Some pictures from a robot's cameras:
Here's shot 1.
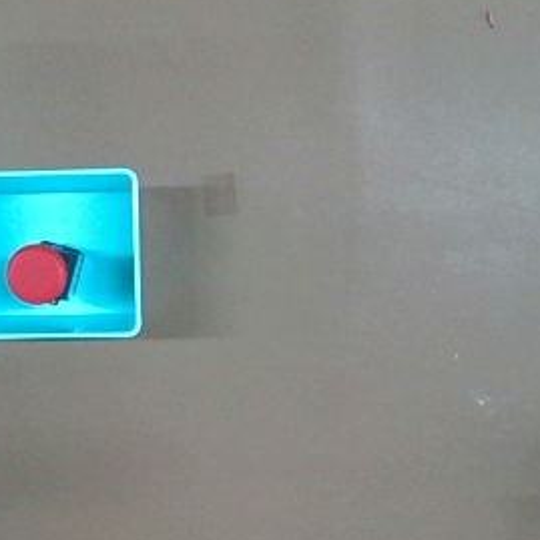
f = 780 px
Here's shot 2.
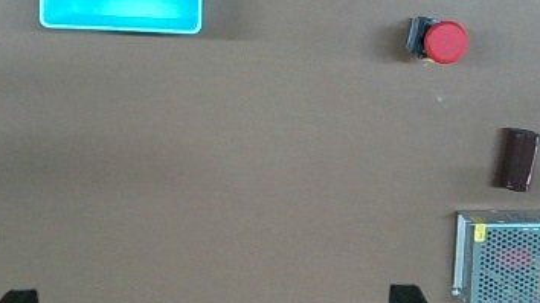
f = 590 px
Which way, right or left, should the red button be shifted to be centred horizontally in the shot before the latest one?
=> Right.
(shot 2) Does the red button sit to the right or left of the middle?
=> Right.
